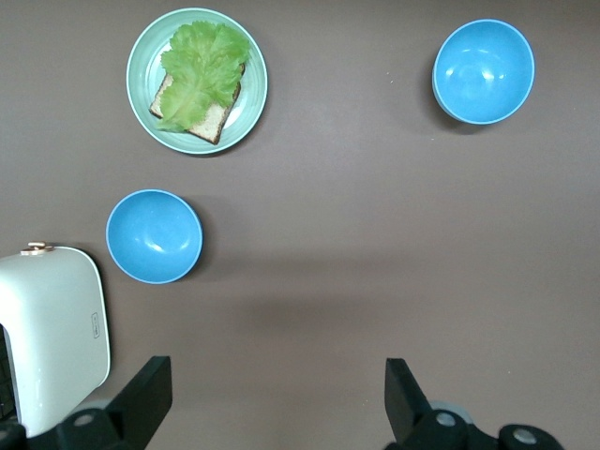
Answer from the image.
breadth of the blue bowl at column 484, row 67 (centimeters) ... 13.0
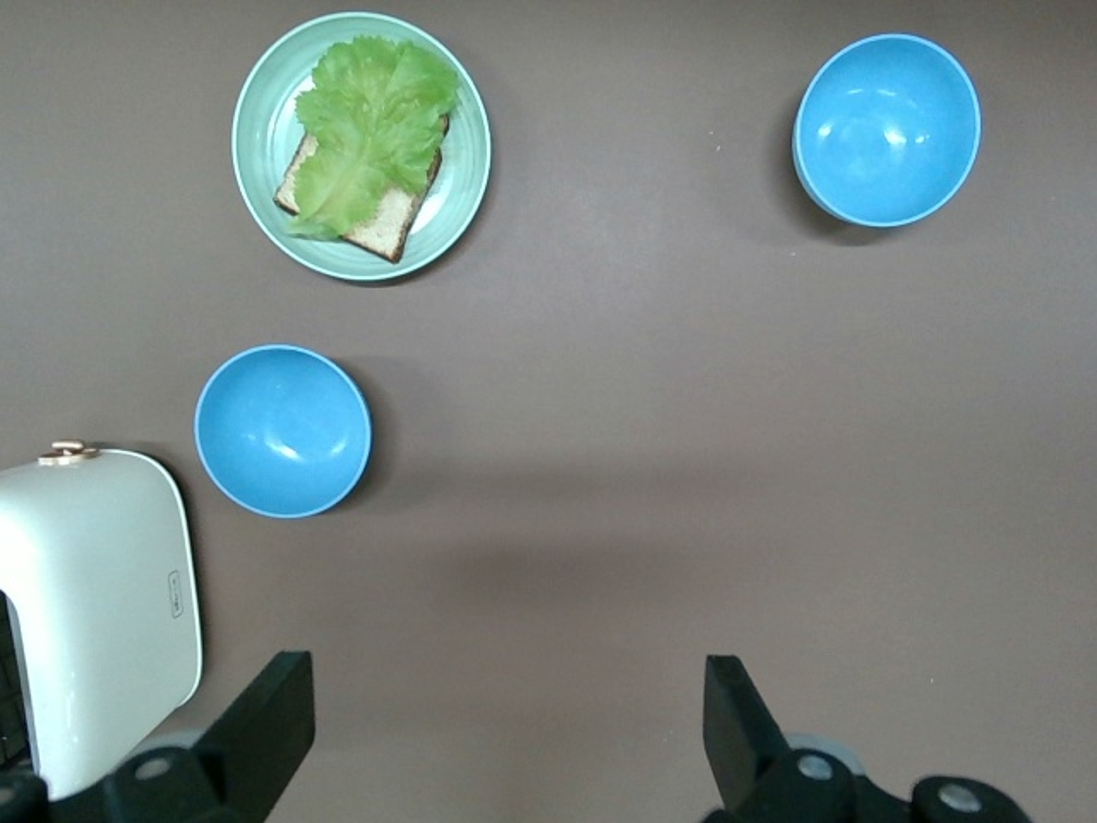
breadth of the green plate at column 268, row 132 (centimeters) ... 19.9
